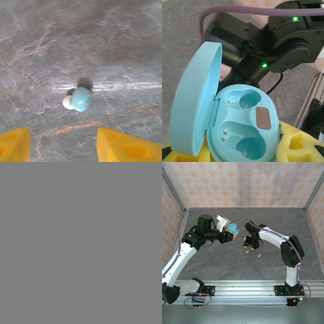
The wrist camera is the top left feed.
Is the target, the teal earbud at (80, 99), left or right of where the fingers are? right
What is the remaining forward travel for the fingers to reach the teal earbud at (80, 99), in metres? 0.039
